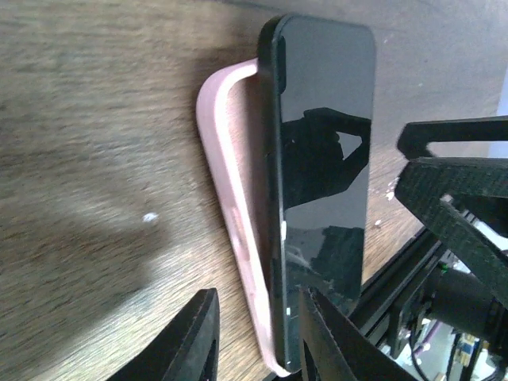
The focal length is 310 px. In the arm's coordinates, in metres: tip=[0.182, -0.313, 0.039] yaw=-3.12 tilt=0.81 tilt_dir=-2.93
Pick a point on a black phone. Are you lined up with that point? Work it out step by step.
Black phone: at (316, 63)
Going straight down, the gripper lands at: (197, 269)
Gap right in the image ~ 0.042 m
Gap up in the image ~ 0.072 m
Image right, in the arm's axes = (cos(yaw), sin(yaw)) = (cos(-3.12), sin(-3.12)) = (-1.000, -0.022)
Image up, in the arm's axes = (-sin(yaw), cos(yaw)) = (0.022, -1.000)
Move = gap right * image right + gap up * image up = 0.042 * (-1.000, -0.022) + 0.072 * (0.022, -1.000) = (-0.040, -0.073) m
New position = tip + move = (0.182, -0.313) + (-0.040, -0.073) = (0.142, -0.386) m
Distance to move = sqrt((-0.040)**2 + (-0.073)**2) = 0.083 m
Lined up (within 0.02 m)? 0.083 >= 0.02, so no
